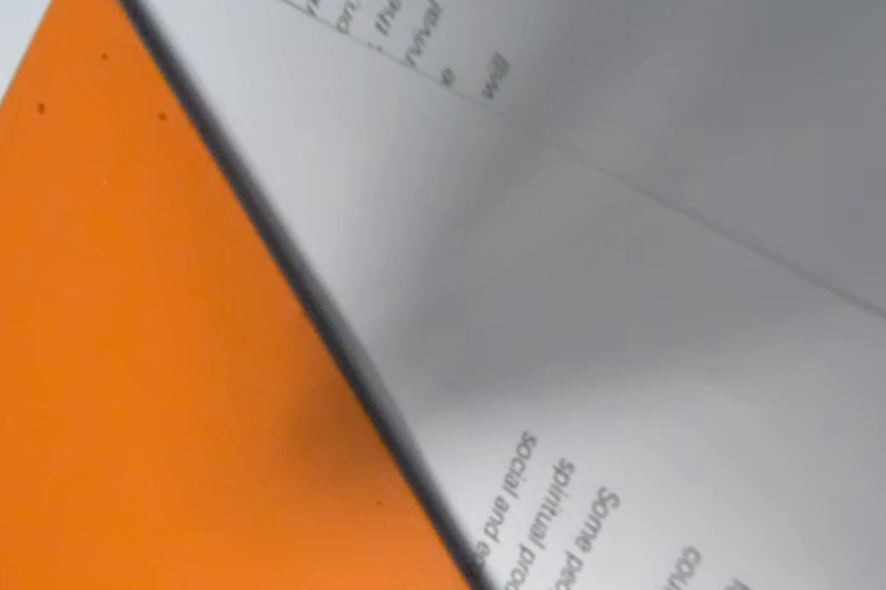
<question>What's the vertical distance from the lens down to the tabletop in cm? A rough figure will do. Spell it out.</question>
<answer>ten centimetres</answer>
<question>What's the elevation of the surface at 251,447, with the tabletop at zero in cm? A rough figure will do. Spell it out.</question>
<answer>zero centimetres</answer>
